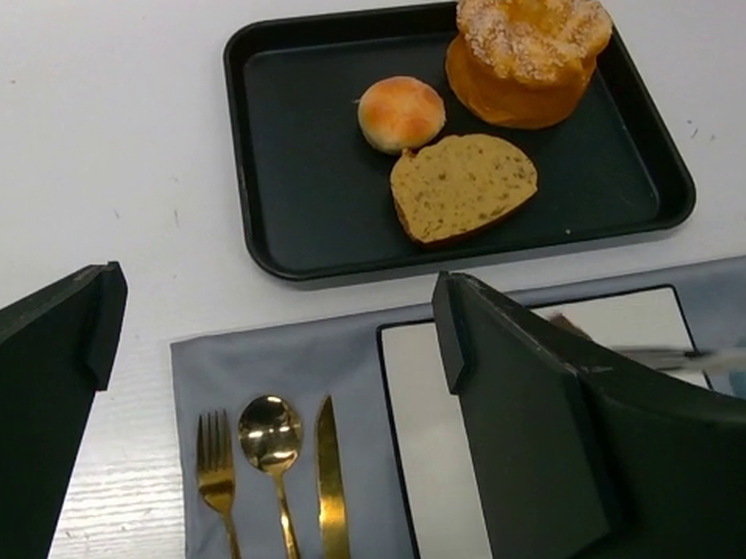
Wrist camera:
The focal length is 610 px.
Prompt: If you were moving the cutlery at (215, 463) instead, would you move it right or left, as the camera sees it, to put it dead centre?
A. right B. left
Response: A

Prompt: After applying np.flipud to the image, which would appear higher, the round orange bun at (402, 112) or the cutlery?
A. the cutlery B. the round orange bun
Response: A

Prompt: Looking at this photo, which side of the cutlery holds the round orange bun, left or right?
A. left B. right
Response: B

